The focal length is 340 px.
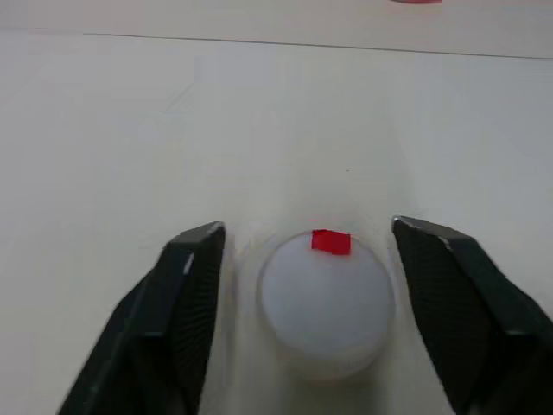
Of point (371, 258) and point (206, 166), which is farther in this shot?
point (206, 166)

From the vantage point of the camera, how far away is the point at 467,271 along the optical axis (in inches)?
2.57

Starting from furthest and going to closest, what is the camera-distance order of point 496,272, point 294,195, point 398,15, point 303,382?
point 398,15
point 294,195
point 303,382
point 496,272

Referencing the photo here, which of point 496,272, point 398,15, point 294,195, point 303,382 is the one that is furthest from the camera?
point 398,15

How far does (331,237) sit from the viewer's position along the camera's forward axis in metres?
0.10

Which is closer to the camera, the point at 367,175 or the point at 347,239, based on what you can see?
the point at 347,239

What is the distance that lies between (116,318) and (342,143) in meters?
0.11

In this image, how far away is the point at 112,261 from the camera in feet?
0.34

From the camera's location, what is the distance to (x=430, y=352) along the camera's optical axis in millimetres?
81

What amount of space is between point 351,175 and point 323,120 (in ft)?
0.11

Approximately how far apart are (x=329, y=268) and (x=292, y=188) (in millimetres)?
43

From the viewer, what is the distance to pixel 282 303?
0.09 m

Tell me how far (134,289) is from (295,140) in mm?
93

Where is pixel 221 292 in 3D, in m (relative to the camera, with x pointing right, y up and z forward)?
(-0.016, -0.025, 0.098)

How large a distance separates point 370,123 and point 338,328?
9.9 cm

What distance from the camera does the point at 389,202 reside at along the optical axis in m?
0.12

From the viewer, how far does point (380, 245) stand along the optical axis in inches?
4.25

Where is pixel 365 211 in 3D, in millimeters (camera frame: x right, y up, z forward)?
(32, -2, 119)

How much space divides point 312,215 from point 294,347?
48mm

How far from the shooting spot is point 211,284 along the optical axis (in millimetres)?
92

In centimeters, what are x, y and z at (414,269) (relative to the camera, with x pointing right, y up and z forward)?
(3.8, -1.7, 9.2)

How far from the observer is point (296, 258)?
0.09m
